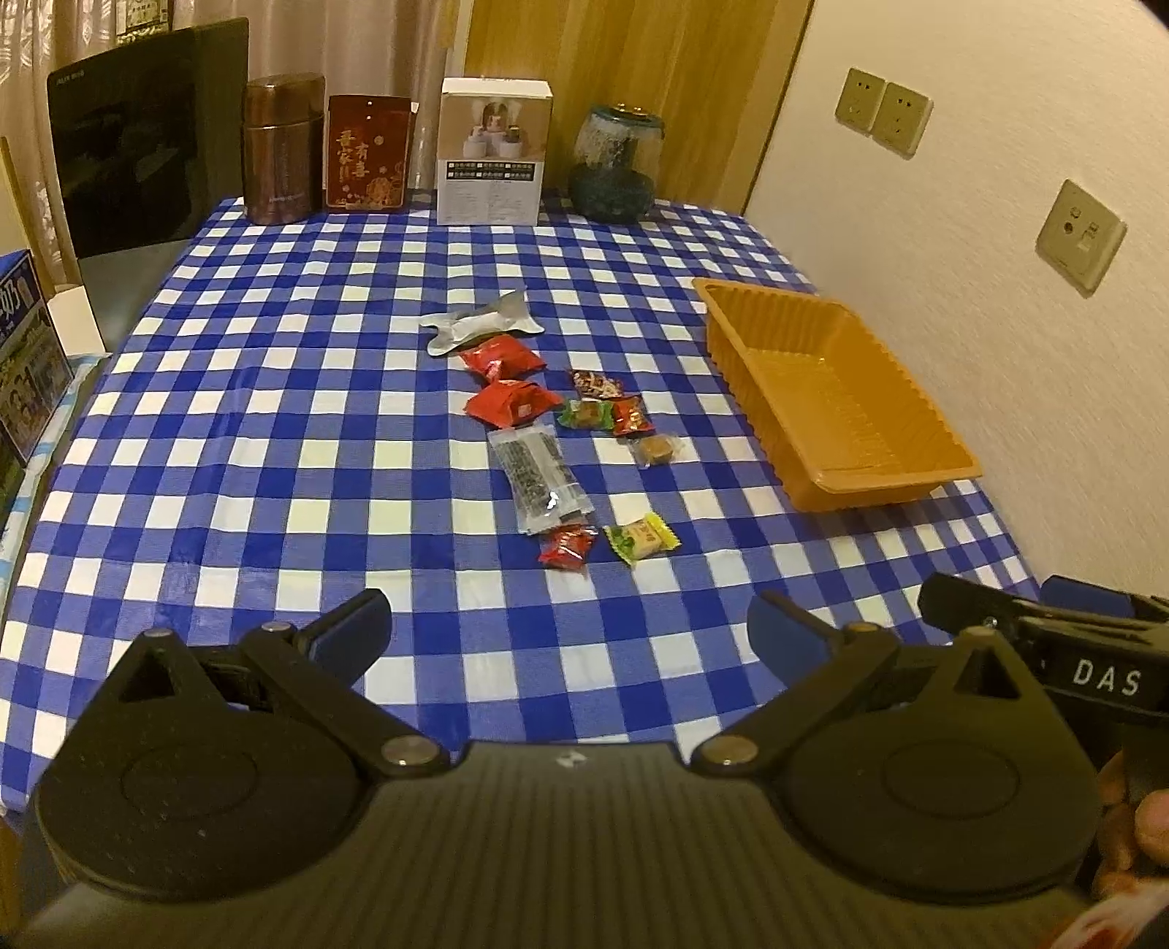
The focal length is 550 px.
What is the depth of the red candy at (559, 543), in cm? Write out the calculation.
Physical size ≈ 3.0 cm
Opposite edges: (543, 538), (588, 552)
Size in the image = sqrt((588 - 543)^2 + (552 - 538)^2) = 47 px
Depth = focal length * physical size / size in the image = 550 * 3.0 / 47 = 35.1 cm
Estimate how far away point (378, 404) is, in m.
0.405
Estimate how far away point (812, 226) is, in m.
0.704
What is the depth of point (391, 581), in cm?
30.6
